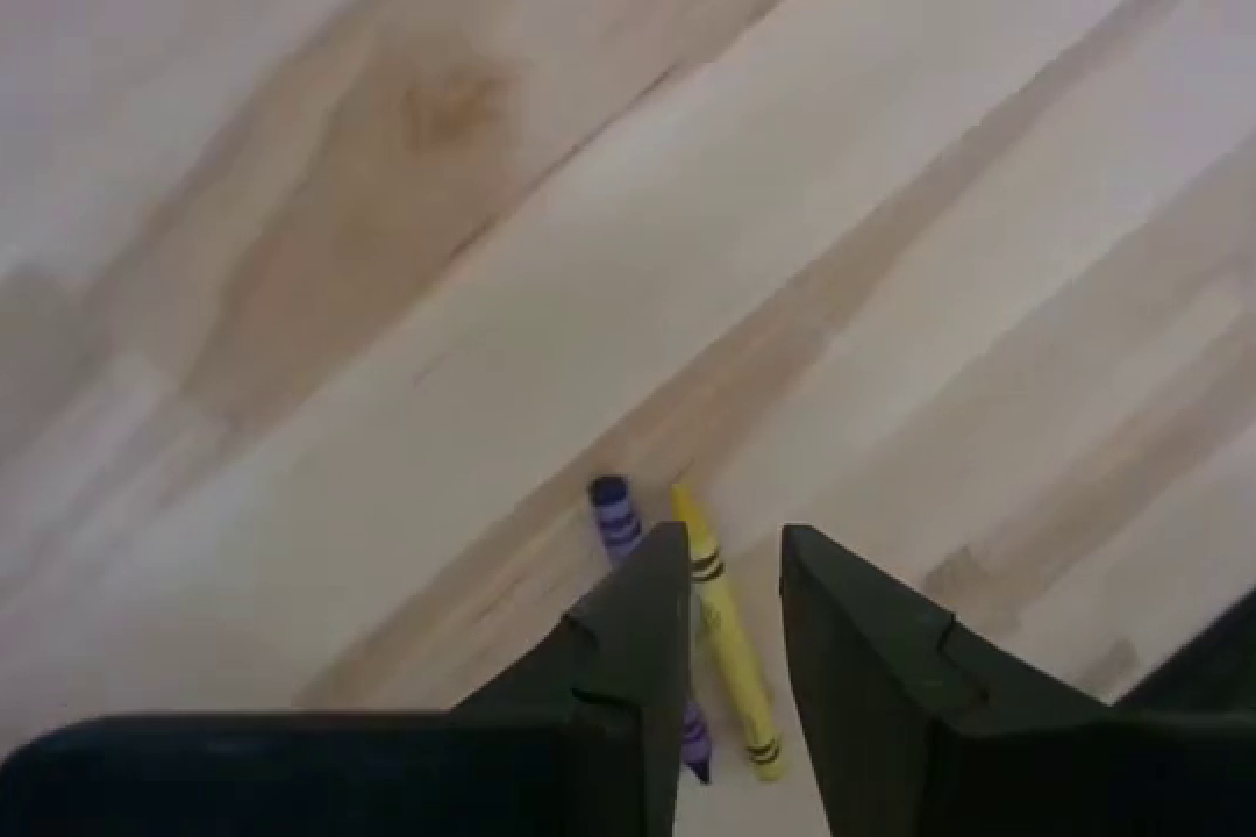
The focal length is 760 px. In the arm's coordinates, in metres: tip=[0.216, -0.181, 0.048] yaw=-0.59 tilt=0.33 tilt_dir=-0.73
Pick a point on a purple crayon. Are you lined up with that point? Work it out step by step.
Purple crayon: pixel (619, 517)
Where the gripper would land: (636, 424)
Gap right in the picture ≈ -0.006 m
Gap up in the picture ≈ -0.017 m
Picture right, in the arm's axes = (cos(yaw), sin(yaw)) = (cos(-0.59), sin(-0.59)) = (0.831, -0.556)
Picture up, in the arm's axes = (-sin(yaw), cos(yaw)) = (0.556, 0.831)
Move = gap right × picture right + gap up × picture up = -0.006 × (0.831, -0.556) + (-0.017) × (0.556, 0.831) = (-0.014, -0.011) m
Target = tip + move = (0.216, -0.181) + (-0.014, -0.011) = (0.202, -0.192) m
Distance to move = √((-0.014)² + (-0.011)²) = 0.018 m
Lined up (within 0.02 m)? 0.018 < 0.02, so yes
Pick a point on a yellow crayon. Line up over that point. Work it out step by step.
Yellow crayon: pixel (722, 628)
Where the gripper would land: (636, 424)
Gap right in the picture ≈ 0.018 m
Gap up in the picture ≈ -0.052 m
Picture right, in the arm's axes = (cos(yaw), sin(yaw)) = (cos(-0.59), sin(-0.59)) = (0.831, -0.556)
Picture up, in the arm's axes = (-sin(yaw), cos(yaw)) = (0.556, 0.831)
Move = gap right × picture right + gap up × picture up = 0.018 × (0.831, -0.556) + (-0.052) × (0.556, 0.831) = (-0.014, -0.053) m
Target = tip + move = (0.216, -0.181) + (-0.014, -0.053) = (0.202, -0.234) m
Distance to move = √((-0.014)² + (-0.053)²) = 0.055 m
Already lined up (within 0.02 m)? 0.055 ≥ 0.02, so no
